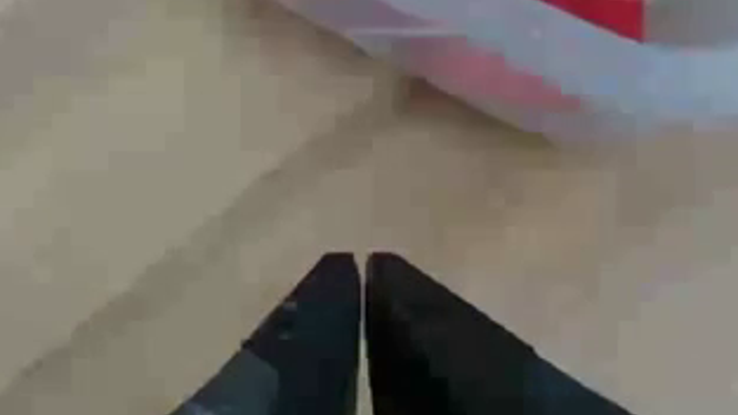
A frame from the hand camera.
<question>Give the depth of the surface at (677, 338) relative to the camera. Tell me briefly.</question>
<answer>Looking through the camera, the surface at (677, 338) is about 16.4 centimetres away.</answer>
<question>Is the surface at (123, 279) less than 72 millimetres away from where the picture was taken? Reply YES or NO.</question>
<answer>NO.</answer>
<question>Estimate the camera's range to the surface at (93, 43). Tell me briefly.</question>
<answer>The distance between the lens and the surface at (93, 43) is 18.8 centimetres.</answer>
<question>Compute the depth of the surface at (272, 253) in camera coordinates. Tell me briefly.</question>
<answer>The distance from the camera to the surface at (272, 253) is 17.1 centimetres.</answer>
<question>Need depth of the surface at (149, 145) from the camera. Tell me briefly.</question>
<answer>The surface at (149, 145) has a depth from the camera of 17.9 centimetres.</answer>
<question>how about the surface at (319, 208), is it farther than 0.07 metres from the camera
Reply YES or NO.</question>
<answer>YES.</answer>
